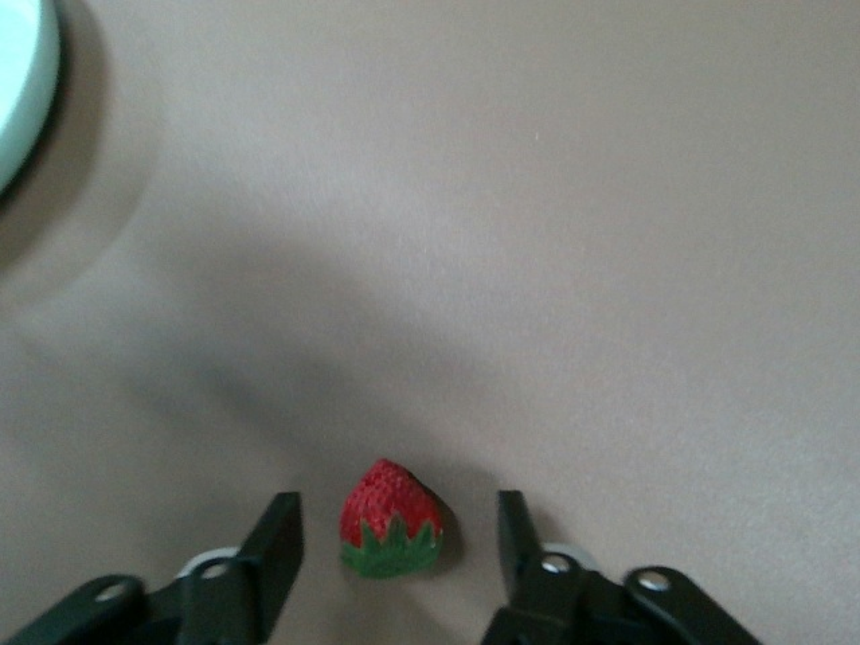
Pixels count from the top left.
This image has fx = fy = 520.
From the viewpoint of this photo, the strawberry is one hundred fifty-nine millimetres away.
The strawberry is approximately thirty-three millimetres in width.
